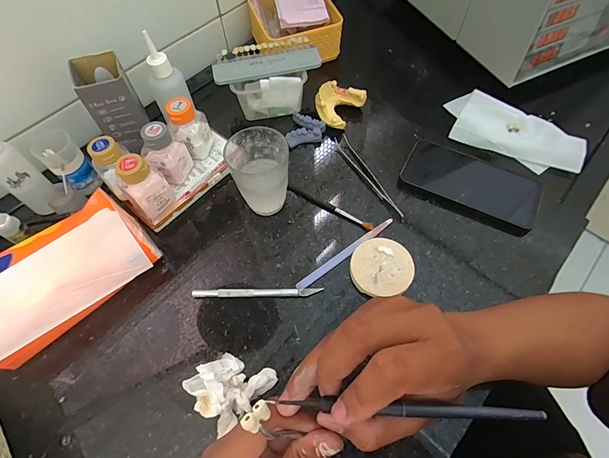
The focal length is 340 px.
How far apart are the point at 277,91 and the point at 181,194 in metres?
0.196

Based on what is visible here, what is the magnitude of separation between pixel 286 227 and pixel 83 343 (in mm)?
248

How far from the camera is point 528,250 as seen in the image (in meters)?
0.390

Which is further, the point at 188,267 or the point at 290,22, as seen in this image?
the point at 290,22

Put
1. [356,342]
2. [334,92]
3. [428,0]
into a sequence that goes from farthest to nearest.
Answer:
[428,0] > [334,92] > [356,342]

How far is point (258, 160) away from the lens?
0.408m

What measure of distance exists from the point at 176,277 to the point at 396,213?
268 mm

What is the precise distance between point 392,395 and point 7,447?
0.352 m

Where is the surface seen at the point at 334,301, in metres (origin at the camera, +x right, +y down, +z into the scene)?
(0.032, 0.078, 0.371)

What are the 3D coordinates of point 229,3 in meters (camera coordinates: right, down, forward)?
(-0.122, -0.366, 0.557)

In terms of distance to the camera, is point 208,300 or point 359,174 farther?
point 359,174

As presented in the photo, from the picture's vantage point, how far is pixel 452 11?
542 mm

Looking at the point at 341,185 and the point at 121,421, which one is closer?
the point at 121,421

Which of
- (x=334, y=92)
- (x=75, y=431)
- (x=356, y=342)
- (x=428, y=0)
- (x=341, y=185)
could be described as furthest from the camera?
(x=428, y=0)

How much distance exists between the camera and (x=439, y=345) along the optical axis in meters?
0.180

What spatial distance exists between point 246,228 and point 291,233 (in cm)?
5.6

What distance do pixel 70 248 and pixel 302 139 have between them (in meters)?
0.303

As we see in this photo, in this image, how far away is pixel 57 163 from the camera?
425 millimetres

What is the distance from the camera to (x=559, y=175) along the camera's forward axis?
467mm

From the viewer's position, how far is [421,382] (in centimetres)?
16.2

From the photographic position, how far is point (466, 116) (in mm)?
515

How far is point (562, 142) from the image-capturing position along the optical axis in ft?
1.539

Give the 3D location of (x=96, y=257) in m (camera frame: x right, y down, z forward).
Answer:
(-0.208, 0.028, 0.342)
